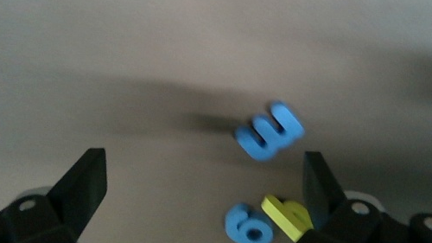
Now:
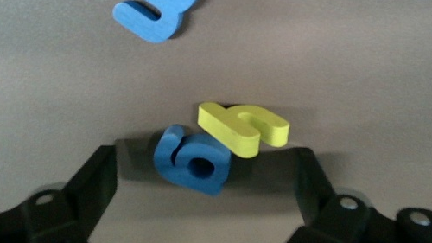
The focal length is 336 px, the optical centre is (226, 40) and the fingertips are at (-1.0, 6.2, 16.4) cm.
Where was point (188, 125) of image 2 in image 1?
[253, 205]
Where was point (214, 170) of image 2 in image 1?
[262, 237]
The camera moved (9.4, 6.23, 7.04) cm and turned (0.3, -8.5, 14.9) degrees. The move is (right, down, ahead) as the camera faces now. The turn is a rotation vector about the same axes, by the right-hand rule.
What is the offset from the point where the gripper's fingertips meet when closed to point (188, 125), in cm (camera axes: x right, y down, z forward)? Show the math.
Match in image 1: (253, 205)
Lens distortion: small
Without the rotation = (253, 205) rotated by (-0.3, 8.5, -14.9) degrees = (348, 193)
Shift in x = 348 - 188 = 160 px
Pixels from centre = 348 - 226 = 122 px
Depth = (focal length * move right - pixels from centre * move ahead) / shift = (336 * 9.4 - 122 * 7.04) / 160 = (3158.4 - 858.88) / 160 = 2299.52 / 160 = 14.4 cm
Right of the camera = (x - centre x) * depth / focal length = (188 - 226) * 14.4 / 336 = -1.6 cm
Down from the camera = (y - centre y) * depth / focal length = (125 - 40) * 14.4 / 336 = 3.6 cm
Offset = (right, down, depth) - fingertips = (-1.6, 3.6, 14.4) - (-1.0, 6.2, 16.4) = (-0.6, -2.6, -2.0) cm
Between the fingers? no
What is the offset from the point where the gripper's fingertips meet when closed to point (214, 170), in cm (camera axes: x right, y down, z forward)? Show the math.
Match in image 1: (262, 237)
Lens distortion: small
Without the rotation = (262, 237) rotated by (-0.3, 8.5, -14.9) degrees = (366, 224)
Shift in x = 366 - 214 = 152 px
Pixels from centre = 366 - 226 = 140 px
Depth = (focal length * move right - pixels from centre * move ahead) / shift = (336 * 9.4 - 140 * 7.04) / 152 = (3158.4 - 985.6) / 152 = 2172.8 / 152 = 14.3 cm
Right of the camera = (x - centre x) * depth / focal length = (214 - 226) * 14.3 / 336 = -0.5 cm
Down from the camera = (y - centre y) * depth / focal length = (170 - 40) * 14.3 / 336 = 5.5 cm
Offset = (right, down, depth) - fingertips = (-0.5, 5.5, 14.3) - (-1.0, 6.2, 16.4) = (0.5, -0.7, -2.1) cm
Between the fingers? yes
